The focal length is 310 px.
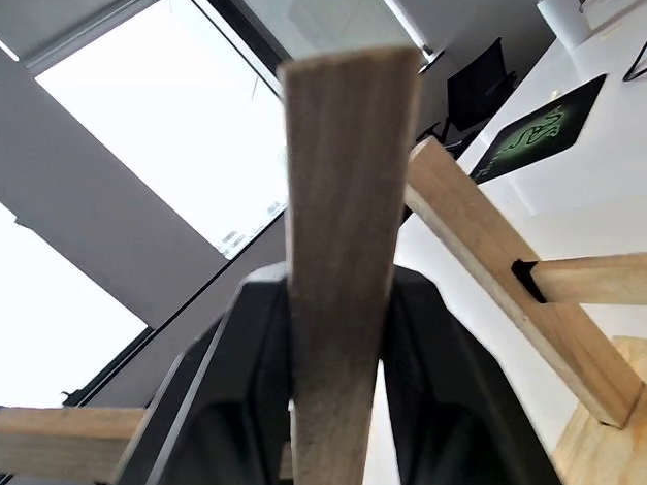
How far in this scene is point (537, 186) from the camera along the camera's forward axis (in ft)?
1.68

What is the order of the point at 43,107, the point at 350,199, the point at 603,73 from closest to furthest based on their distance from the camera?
the point at 350,199 < the point at 603,73 < the point at 43,107

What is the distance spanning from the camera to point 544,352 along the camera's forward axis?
0.632ft

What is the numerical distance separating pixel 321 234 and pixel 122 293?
5.491 ft

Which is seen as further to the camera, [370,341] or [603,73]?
[603,73]

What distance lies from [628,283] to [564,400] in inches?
6.13

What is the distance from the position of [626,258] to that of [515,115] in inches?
34.58

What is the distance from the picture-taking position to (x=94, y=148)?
147.7 cm

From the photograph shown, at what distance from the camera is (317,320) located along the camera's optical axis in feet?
0.23

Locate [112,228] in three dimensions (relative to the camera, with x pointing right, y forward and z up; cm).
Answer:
(-96.3, 146.5, 6.1)

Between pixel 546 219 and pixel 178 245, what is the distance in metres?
1.52

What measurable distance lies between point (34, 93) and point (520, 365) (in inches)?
77.92

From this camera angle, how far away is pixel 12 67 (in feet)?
4.53

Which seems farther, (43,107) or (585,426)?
(43,107)

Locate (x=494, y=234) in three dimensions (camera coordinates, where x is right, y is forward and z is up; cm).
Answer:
(10.6, 19.2, 0.5)

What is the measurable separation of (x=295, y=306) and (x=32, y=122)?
1895mm

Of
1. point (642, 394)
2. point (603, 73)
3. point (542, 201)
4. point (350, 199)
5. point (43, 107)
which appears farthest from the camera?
point (43, 107)

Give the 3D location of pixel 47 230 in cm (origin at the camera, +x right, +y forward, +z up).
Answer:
(-118.4, 137.7, 4.9)

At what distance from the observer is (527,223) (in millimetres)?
457

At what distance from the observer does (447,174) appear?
0.20m

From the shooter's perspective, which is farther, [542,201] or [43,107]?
[43,107]

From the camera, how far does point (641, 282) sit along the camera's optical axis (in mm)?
133

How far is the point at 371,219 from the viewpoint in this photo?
0.06 metres
